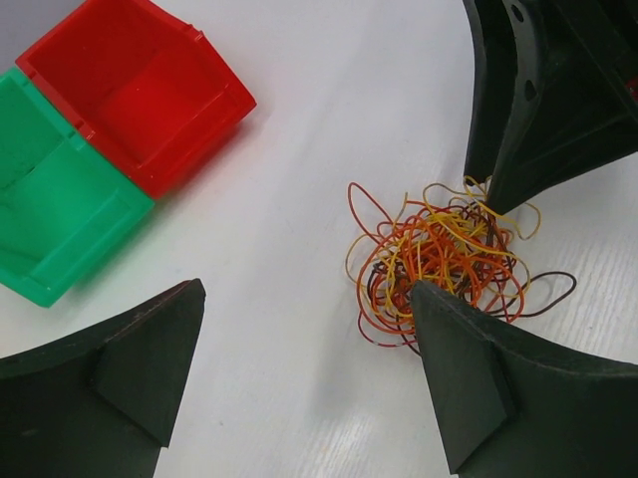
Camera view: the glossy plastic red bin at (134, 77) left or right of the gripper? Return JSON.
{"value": "left"}
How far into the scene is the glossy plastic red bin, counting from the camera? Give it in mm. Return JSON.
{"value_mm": 409}
